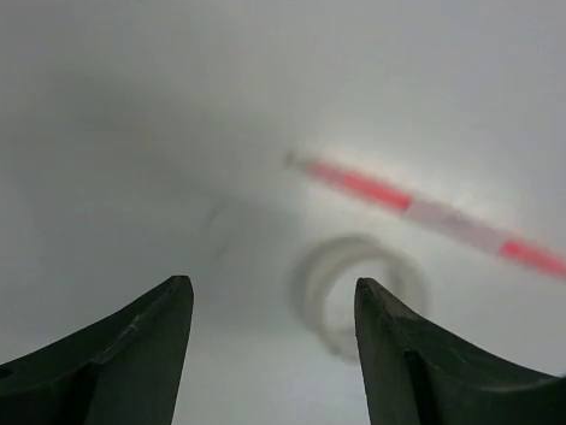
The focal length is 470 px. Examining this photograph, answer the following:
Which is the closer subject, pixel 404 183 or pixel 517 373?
pixel 517 373

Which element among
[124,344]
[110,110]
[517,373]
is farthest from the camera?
[110,110]

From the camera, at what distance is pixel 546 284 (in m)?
0.237

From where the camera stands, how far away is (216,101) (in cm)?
21.2

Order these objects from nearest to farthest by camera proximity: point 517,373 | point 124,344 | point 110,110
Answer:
point 517,373 → point 124,344 → point 110,110

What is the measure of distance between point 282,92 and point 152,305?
5.07 inches

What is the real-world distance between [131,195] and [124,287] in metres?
0.043

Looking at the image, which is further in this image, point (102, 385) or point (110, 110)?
point (110, 110)

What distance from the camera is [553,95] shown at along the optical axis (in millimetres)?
226

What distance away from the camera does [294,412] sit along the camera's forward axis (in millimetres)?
231

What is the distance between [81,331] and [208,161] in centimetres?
12.6

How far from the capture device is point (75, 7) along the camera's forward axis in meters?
0.202

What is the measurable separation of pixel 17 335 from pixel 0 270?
0.031m

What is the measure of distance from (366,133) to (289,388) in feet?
0.424

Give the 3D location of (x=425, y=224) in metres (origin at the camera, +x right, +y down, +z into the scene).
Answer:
(0.069, 0.006, 0.227)

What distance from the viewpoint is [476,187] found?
0.746 ft

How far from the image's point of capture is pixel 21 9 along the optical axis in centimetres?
20.0

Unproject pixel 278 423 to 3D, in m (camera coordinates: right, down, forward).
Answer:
(-0.002, 0.106, 0.231)

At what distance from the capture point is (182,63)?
0.684 ft

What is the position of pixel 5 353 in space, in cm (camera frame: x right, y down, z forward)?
(-12.8, 6.5, 21.5)

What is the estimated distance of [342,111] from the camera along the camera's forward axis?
0.217 m

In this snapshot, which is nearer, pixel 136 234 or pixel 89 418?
pixel 89 418

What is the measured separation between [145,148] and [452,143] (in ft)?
0.467
